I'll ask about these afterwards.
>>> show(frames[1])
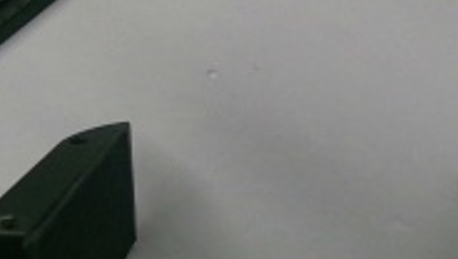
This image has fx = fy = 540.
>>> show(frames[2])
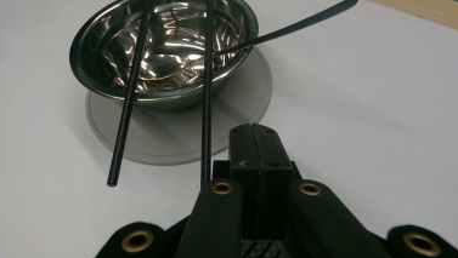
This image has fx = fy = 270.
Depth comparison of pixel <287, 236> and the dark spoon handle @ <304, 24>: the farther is the dark spoon handle @ <304, 24>.
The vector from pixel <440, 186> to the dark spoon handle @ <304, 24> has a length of 13.4 centimeters.
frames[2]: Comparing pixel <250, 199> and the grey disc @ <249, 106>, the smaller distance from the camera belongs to pixel <250, 199>.
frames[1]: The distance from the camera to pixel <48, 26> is 13.4 centimeters.
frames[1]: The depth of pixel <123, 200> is 8.8 centimeters.
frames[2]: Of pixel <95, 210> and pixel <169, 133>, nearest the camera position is pixel <95, 210>.
